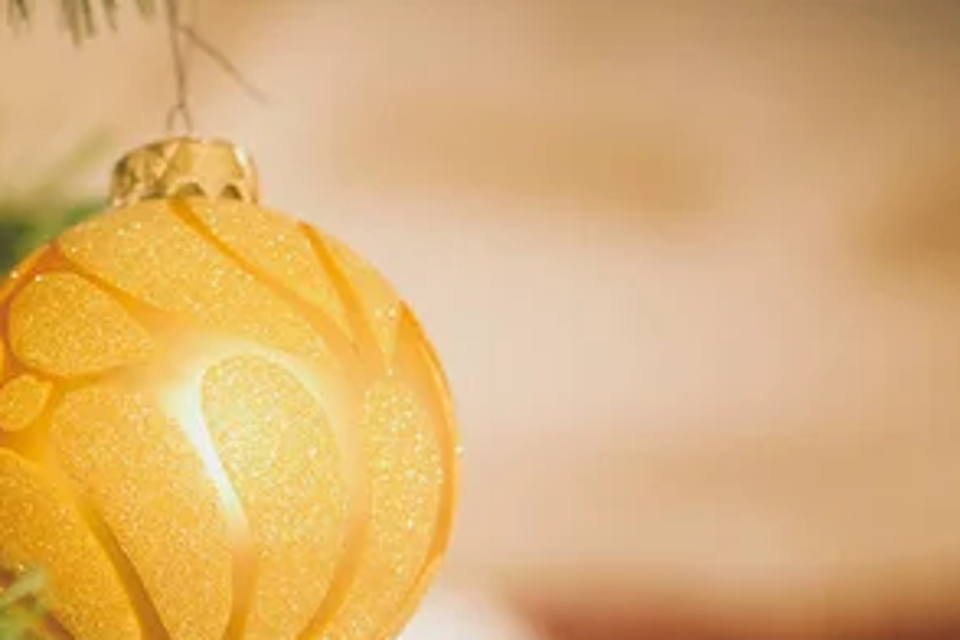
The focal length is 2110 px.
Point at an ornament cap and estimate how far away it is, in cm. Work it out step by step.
Location: (184, 171)
Edges: (115, 174), (256, 168)
Size in pixels = sqrt((256 - 115)**2 + (174 - 168)**2) = 141 px
Actual size ~ 2.0 cm
Distance from the camera = focal length * actual size / size in pixels = 2110 * 2.0 / 141 = 29.9 cm
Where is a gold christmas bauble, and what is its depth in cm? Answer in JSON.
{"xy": [200, 448], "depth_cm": 26.2}
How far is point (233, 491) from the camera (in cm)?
26.3
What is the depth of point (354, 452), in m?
0.266
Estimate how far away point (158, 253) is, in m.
0.270
